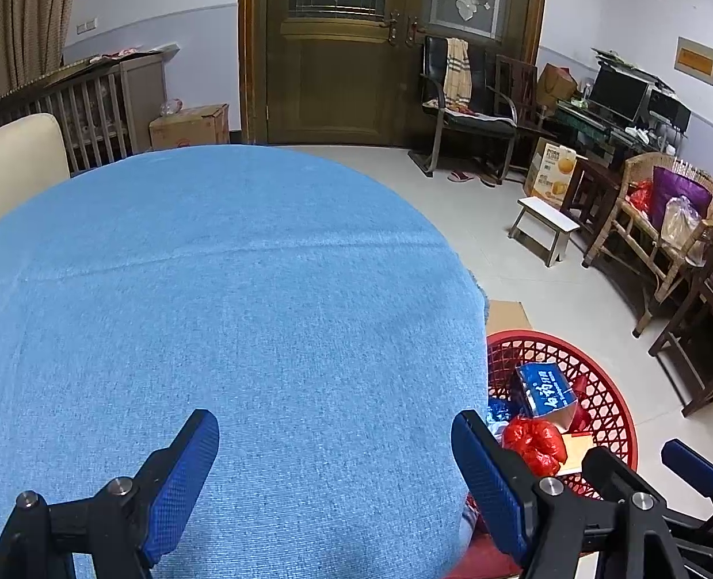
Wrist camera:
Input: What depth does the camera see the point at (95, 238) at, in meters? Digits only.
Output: 0.371
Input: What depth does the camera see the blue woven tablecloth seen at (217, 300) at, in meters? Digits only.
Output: 0.300
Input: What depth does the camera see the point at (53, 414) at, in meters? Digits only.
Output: 0.187
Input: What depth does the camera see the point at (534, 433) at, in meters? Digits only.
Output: 0.312
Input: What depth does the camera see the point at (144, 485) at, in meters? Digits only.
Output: 0.062
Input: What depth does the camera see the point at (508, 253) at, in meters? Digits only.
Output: 1.601
